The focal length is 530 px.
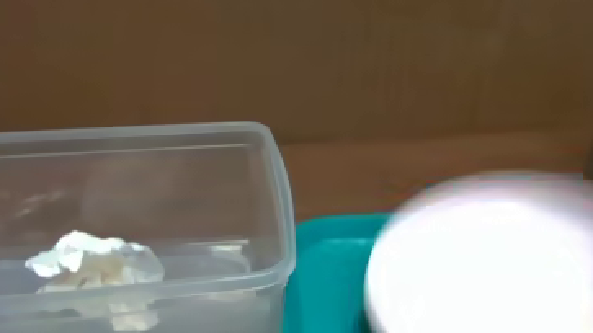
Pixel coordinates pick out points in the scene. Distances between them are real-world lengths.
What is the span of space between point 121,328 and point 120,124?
40.4 cm

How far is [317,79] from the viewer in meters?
0.60

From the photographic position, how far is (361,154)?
0.60 metres

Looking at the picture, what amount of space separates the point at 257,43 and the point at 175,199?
0.778 feet

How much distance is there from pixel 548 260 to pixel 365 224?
5.88 inches

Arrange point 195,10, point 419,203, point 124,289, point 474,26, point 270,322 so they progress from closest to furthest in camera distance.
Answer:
point 124,289
point 270,322
point 419,203
point 195,10
point 474,26

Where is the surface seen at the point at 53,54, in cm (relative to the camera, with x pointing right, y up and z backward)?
(-24.6, 11.2, -56.1)

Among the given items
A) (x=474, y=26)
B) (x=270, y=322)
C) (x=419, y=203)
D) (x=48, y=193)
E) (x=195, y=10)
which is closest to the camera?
(x=270, y=322)

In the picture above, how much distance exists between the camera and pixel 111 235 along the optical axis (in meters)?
0.41

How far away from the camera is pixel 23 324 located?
0.22 meters

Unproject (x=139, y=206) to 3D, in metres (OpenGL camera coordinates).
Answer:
(-0.118, -0.031, -0.405)

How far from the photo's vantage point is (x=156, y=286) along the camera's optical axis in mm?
225

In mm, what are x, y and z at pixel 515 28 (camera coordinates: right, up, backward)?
(249, 156, -604)

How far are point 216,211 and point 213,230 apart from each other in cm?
1.9

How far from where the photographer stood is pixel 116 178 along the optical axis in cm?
39.2

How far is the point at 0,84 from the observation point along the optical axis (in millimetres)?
568

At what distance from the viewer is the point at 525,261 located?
33.3 cm

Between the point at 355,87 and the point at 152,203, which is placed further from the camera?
the point at 355,87

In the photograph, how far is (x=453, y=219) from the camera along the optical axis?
362 millimetres

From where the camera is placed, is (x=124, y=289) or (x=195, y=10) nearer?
(x=124, y=289)

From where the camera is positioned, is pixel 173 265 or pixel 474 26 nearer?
pixel 173 265

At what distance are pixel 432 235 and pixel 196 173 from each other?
0.573 feet
